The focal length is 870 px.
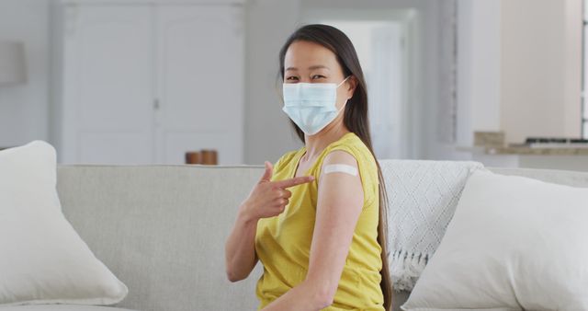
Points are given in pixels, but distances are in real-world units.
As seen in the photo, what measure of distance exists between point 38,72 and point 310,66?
635 cm

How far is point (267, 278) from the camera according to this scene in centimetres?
158

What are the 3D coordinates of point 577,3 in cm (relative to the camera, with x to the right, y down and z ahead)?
(185, -99, 568)

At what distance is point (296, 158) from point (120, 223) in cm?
89

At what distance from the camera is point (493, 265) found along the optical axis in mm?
2047

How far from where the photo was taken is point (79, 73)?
721 cm

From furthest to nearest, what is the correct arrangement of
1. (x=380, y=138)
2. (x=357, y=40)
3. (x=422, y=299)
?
(x=357, y=40), (x=380, y=138), (x=422, y=299)

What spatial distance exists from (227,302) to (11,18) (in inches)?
225

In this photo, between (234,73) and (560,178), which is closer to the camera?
(560,178)

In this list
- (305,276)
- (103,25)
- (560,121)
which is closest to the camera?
(305,276)

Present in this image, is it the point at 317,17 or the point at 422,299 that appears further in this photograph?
the point at 317,17

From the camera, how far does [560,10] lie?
222 inches

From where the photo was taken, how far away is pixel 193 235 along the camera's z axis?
2375 mm

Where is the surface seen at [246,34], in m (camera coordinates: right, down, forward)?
(-0.41, -1.05, 7.55)

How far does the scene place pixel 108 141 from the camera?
7223 millimetres

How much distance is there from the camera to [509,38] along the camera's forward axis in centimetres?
564

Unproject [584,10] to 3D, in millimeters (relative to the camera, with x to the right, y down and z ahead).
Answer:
(1916, -953, 5746)

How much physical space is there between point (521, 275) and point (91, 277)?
3.45 feet

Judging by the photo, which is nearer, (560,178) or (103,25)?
(560,178)

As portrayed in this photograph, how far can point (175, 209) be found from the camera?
2.41 m

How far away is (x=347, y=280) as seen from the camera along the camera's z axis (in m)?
1.51

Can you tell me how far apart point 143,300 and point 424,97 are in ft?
20.0

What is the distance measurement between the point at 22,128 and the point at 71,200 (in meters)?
5.22
